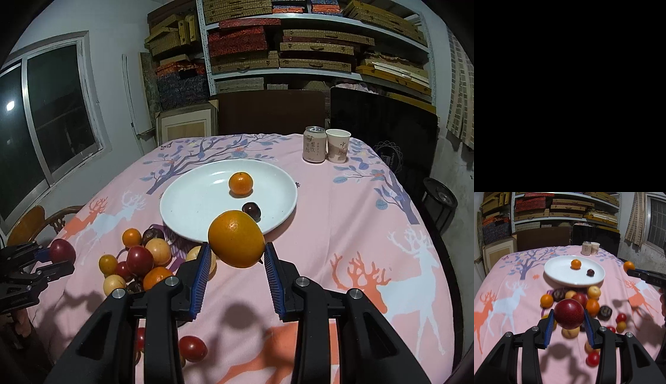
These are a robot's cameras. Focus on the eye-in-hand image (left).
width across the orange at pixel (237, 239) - 1.3 inches
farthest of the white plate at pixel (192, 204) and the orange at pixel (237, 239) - The white plate
